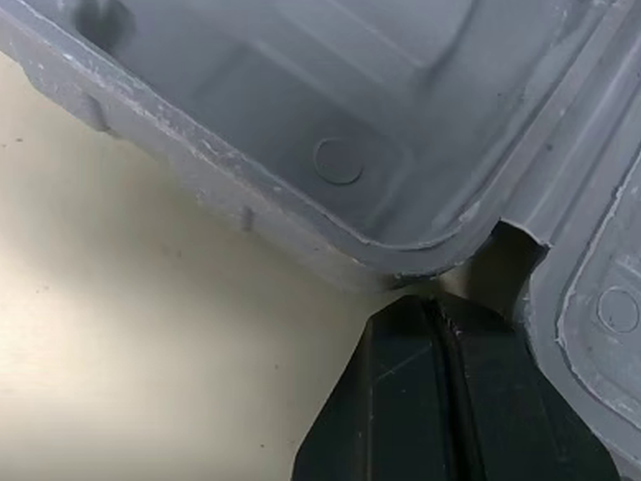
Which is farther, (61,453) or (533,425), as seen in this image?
(61,453)

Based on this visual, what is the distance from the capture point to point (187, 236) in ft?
0.319

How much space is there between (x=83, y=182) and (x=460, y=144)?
57 mm

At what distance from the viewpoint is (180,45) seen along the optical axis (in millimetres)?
99

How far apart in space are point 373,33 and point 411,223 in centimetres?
3.4

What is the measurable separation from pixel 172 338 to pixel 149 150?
2.6 cm

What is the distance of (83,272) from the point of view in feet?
0.309

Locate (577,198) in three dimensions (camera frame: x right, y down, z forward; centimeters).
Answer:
(3.8, -0.6, 9.3)

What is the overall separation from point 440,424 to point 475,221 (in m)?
0.032

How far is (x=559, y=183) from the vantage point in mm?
94

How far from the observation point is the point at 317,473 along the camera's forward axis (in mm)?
65

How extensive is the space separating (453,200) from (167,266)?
0.043 meters

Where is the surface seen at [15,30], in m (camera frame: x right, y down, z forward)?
(-0.039, -0.027, 0.086)

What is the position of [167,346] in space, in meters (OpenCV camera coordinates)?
(-0.021, 0.015, 0.093)

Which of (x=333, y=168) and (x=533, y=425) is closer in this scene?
(x=533, y=425)

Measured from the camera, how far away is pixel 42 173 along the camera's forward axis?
3.82 inches

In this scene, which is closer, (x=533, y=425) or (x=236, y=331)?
(x=533, y=425)

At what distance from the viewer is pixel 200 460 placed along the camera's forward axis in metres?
0.088

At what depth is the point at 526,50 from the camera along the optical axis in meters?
0.111

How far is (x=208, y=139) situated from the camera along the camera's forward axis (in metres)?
0.081

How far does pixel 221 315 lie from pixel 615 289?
6.0 cm
